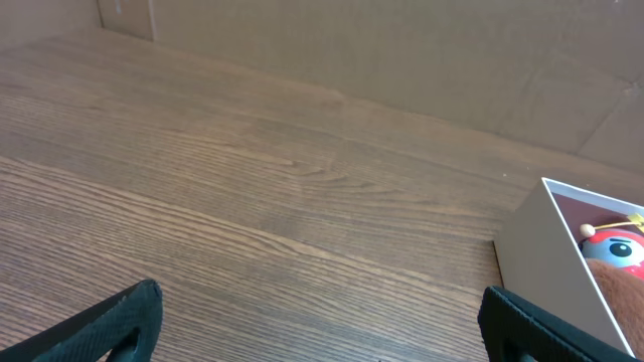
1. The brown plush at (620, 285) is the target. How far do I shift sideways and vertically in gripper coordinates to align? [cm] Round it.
Right by 21 centimeters and down by 9 centimeters
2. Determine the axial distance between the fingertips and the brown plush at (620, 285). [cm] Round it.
Around 10 centimeters
